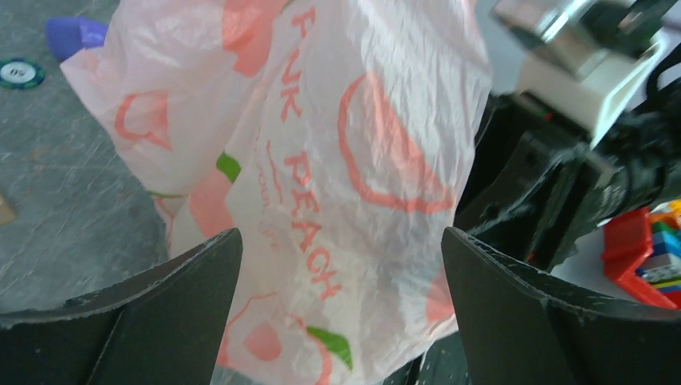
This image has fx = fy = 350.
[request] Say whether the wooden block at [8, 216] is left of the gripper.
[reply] Yes.
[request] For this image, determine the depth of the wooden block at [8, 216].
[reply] The camera is 0.290 m from the wooden block at [8, 216].
